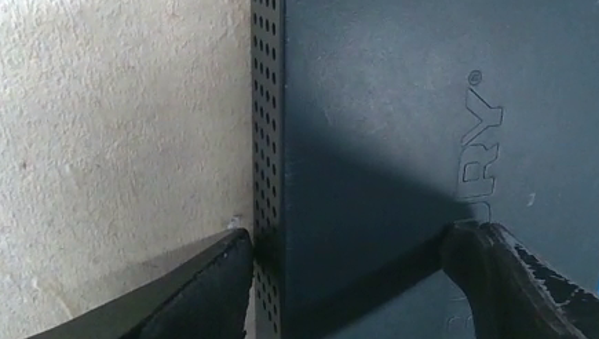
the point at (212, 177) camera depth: 15 cm
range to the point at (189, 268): 12 cm
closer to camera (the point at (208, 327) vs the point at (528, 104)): The point at (208, 327)
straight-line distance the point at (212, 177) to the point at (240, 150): 1 cm
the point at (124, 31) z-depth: 13 cm
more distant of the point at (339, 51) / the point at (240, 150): The point at (240, 150)
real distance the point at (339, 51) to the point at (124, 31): 5 cm
